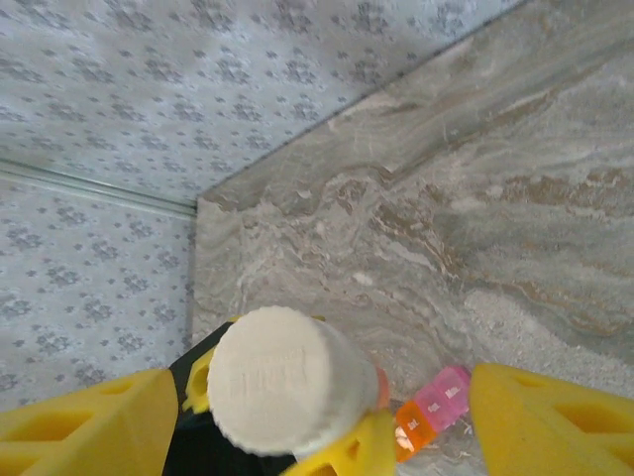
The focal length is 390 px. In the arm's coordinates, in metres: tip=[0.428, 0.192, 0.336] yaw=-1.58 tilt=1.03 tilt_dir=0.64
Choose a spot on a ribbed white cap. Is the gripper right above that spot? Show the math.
Ribbed white cap: at (291, 386)
Spot straight below the gripper: (605, 364)
Offset right in the picture ≈ -0.018 m
Offset up in the picture ≈ -0.001 m
Picture right, in the arm's axes = (cos(yaw), sin(yaw)) = (cos(-1.58), sin(-1.58)) = (-0.009, -1.000)
Picture up, in the arm's axes = (-sin(yaw), cos(yaw)) = (1.000, -0.009)
Move = offset right · picture right + offset up · picture up = -0.018 · (-0.009, -1.000) + (-0.001) · (1.000, -0.009) = (-0.001, 0.018) m
New position = tip + move = (0.428, 0.192) + (-0.001, 0.018) = (0.427, 0.210) m
Length of the move = √((-0.001)² + 0.018²) = 0.018 m
Lined up (within 0.02 m)? 0.018 < 0.02, so yes
